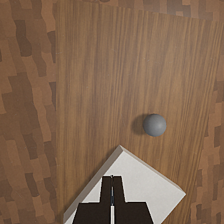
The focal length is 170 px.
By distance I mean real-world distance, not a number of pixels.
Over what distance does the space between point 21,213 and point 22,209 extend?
0.040 ft

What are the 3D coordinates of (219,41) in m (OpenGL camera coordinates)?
(0.275, 0.181, -0.448)

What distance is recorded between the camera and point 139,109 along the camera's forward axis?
443 millimetres

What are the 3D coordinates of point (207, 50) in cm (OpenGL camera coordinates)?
(24.3, 15.8, -44.6)

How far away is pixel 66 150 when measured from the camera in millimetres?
426

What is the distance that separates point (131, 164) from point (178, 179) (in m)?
0.19

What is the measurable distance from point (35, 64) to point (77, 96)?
0.11 metres

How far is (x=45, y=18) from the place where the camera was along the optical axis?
1.150 ft

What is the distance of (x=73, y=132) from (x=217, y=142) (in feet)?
1.39

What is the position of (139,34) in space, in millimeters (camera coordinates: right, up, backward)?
(62, 178, -399)

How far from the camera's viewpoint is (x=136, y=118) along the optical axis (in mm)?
447

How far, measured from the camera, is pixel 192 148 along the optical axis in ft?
1.67

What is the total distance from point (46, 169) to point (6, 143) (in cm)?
11.0

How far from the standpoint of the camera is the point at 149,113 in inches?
17.76

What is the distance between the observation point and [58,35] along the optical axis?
0.36 m

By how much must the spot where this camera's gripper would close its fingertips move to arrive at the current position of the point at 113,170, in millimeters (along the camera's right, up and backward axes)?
(2, -83, -278)

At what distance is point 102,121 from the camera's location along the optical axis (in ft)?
1.41

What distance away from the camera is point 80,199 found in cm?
44.0

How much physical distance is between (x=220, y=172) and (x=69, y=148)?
47.6 centimetres
